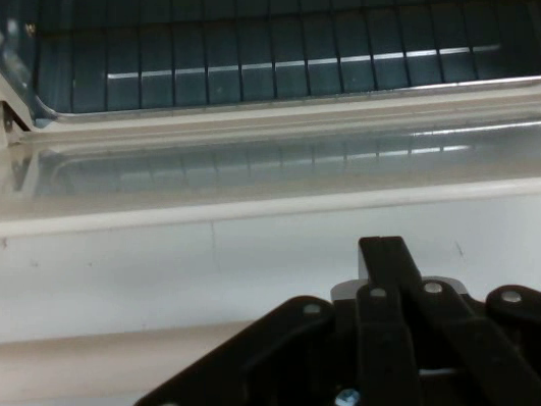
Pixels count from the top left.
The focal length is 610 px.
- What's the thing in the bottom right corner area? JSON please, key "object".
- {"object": "black robot gripper"}
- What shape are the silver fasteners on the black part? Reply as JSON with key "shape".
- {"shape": "round"}
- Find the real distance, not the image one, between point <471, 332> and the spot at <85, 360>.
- approx. 350 millimetres
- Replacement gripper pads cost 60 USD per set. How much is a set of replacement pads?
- 60 USD
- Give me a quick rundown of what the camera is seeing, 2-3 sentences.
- The view is close up on a pale, glossy surface with horizontal ledges and a few scuff marks. A dark panel with evenly spaced dark bars and a row of light reflections runs along the far side. The camera's own black gripper pokes into the near side of the view.
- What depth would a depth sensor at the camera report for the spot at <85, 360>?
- approx. 421 millimetres
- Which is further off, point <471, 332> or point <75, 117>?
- point <75, 117>
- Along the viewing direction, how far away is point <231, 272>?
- approx. 439 millimetres
